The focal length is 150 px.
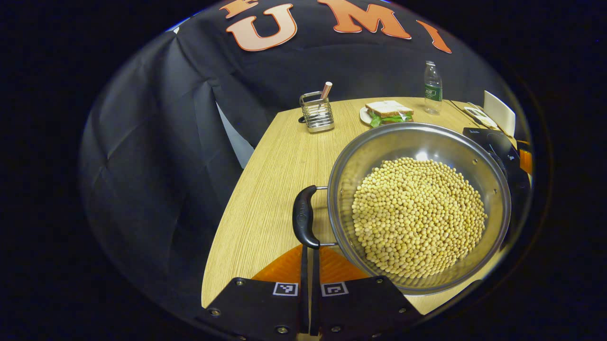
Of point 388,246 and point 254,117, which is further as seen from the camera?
point 254,117

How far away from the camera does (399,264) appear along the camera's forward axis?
0.11m

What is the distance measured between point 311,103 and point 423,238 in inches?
15.13

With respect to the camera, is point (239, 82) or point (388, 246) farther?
point (239, 82)

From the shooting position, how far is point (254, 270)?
156 millimetres

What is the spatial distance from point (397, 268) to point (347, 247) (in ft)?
0.26

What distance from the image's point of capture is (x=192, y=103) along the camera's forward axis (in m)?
0.47

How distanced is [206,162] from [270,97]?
0.48 metres

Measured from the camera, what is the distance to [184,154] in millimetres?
476

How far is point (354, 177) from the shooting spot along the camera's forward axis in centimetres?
20.4

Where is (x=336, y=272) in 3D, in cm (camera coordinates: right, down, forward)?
(2.3, 7.7, 8.1)

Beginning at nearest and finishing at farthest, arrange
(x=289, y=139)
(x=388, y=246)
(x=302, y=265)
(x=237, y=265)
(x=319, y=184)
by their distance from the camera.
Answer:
1. (x=302, y=265)
2. (x=388, y=246)
3. (x=237, y=265)
4. (x=319, y=184)
5. (x=289, y=139)

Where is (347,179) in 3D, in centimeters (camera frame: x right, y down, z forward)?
(5.7, 0.9, 19.0)

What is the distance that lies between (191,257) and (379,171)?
2.410 ft

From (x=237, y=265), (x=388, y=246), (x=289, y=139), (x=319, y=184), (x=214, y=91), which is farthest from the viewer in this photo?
(x=214, y=91)

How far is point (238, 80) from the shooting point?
0.59 meters

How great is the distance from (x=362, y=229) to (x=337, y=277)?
9.7 cm

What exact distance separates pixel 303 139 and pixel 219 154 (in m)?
0.47

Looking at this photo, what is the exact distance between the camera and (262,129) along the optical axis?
30.96 inches

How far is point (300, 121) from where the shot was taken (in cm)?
47.0

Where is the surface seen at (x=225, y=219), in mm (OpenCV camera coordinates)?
(-140, 96, 237)

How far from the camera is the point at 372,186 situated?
201mm

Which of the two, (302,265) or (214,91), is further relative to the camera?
(214,91)
